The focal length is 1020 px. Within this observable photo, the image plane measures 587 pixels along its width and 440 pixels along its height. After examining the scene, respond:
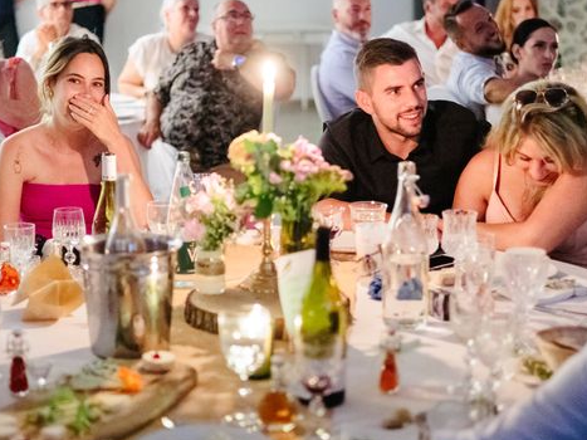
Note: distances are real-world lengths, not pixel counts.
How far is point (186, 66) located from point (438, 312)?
10.7 ft

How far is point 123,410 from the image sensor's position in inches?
64.1

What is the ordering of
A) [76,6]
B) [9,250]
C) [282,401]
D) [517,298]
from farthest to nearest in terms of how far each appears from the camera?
[76,6] → [9,250] → [517,298] → [282,401]

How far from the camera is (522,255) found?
208 cm

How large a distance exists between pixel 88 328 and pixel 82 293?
27 centimetres

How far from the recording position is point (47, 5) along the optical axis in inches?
254

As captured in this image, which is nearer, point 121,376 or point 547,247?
point 121,376

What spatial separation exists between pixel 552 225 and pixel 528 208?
179mm

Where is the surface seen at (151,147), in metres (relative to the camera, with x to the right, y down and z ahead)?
(-0.75, -0.38, 5.40)

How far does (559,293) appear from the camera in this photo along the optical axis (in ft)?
7.42

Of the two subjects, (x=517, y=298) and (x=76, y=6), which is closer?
(x=517, y=298)

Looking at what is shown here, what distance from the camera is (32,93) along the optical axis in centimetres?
446

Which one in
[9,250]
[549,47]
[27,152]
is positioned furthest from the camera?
[549,47]

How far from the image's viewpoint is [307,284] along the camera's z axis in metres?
1.82

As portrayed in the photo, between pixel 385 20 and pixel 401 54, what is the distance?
716 centimetres

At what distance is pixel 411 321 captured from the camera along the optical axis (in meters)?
2.11

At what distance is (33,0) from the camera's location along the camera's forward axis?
33.4ft

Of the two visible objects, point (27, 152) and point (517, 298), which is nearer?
point (517, 298)

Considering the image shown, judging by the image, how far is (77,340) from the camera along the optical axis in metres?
2.03

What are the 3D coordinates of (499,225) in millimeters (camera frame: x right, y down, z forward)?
(563, 15, 2796)

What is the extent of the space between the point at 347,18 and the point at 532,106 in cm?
348

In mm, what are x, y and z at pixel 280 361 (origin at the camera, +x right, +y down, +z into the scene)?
(-21, 232, 1682)

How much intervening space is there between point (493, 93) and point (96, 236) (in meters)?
3.32
